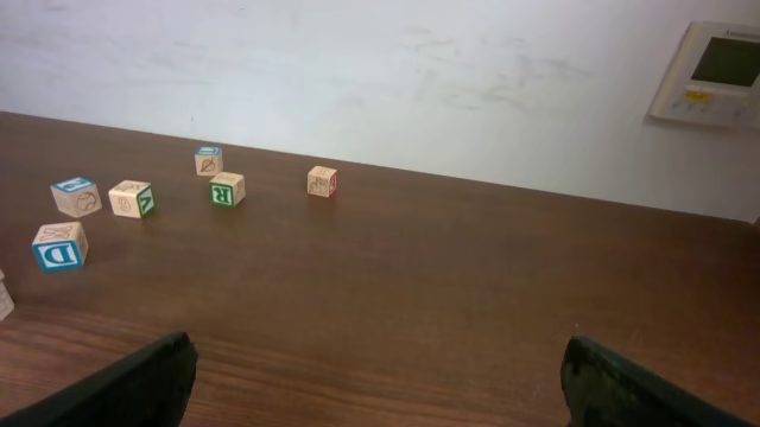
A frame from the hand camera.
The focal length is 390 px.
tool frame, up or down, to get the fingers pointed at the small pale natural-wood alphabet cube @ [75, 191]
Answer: Down.
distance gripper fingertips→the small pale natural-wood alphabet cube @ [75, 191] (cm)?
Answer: About 44.4cm.
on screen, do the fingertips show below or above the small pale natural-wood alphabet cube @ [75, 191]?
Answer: Below.
